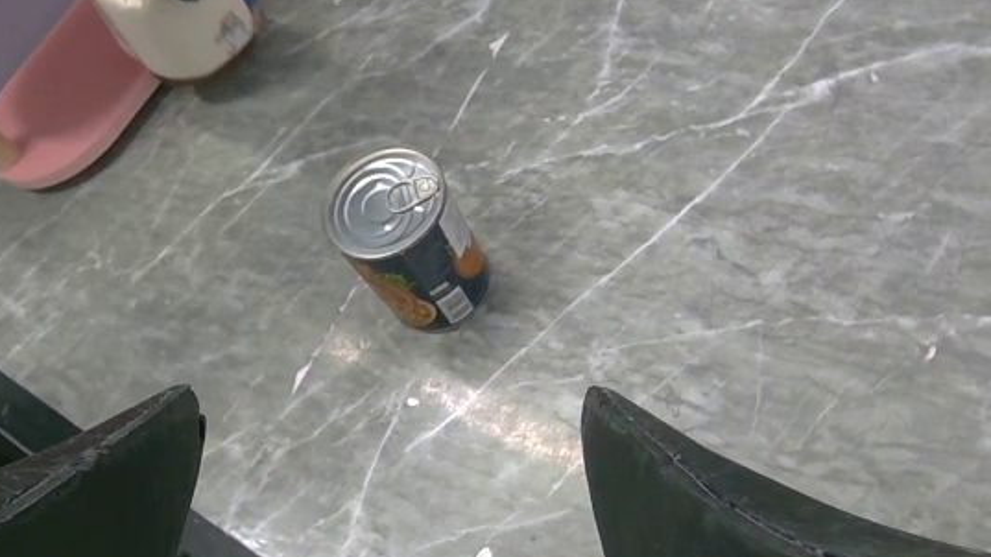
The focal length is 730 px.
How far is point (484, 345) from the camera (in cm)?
47.0
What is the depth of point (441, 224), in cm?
40.0
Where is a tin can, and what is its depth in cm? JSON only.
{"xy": [394, 222], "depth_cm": 40.3}
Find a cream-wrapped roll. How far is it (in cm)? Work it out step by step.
Position in the image: (185, 41)
Endpoints: (98, 6), (256, 2)
Apparent size = √((256 − 98)² + (6 − 2)²) = 158 px
Real size ≈ 13.0 cm
Distance from the camera = focal length × real size ÷ apparent size = 730 × 13.0 ÷ 158 = 60.1 cm
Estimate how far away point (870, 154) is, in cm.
43.6
